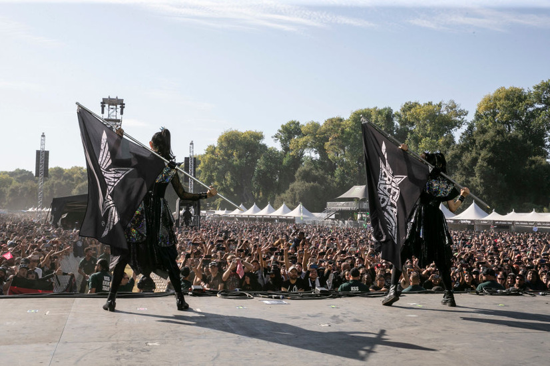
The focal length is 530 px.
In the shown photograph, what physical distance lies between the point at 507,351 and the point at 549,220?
32.1 m

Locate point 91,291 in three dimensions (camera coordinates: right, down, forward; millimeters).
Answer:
(-2487, 1476, 7148)

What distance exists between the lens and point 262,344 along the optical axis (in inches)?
140

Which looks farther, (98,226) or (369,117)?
(369,117)

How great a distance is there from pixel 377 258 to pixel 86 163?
9574 millimetres

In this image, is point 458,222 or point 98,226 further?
point 458,222

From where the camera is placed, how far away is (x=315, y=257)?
13047 millimetres

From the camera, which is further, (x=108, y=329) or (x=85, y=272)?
(x=85, y=272)

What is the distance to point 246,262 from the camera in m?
8.94

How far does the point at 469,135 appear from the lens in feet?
181

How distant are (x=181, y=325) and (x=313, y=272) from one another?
5.36 meters

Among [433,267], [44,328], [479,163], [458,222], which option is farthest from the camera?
[479,163]

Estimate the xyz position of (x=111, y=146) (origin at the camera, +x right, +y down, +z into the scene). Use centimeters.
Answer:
(-158, -35, 509)

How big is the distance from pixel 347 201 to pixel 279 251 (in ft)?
194

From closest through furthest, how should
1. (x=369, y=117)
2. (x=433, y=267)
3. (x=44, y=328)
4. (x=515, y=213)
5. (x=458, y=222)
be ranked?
(x=44, y=328), (x=433, y=267), (x=515, y=213), (x=458, y=222), (x=369, y=117)

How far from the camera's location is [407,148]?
17.8ft

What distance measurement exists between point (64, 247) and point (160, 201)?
13.3m

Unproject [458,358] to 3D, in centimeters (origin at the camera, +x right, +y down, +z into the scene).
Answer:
(114, 109, 327)

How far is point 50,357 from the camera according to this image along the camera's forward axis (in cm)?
311

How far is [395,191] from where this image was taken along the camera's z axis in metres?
5.55

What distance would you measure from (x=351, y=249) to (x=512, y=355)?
12.8 metres

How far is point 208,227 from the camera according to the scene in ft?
116

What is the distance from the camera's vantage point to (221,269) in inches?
373
